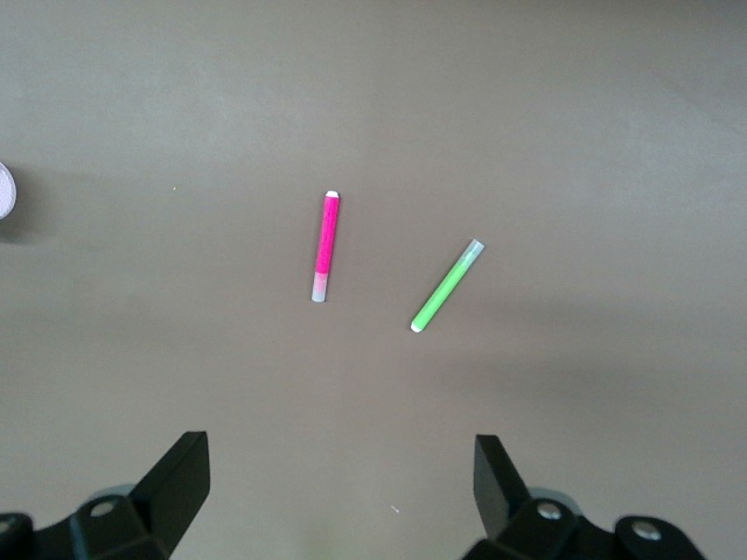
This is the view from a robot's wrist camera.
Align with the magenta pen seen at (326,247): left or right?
Left
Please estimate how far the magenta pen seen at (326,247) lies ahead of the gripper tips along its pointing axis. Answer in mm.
383 mm
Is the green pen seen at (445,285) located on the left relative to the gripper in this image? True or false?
False
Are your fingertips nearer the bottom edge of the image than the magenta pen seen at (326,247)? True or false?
True
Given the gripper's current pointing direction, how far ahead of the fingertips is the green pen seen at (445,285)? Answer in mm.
383 mm
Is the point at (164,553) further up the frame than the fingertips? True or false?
False
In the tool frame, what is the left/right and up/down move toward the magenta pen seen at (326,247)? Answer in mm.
Left 45 mm; up 56 mm
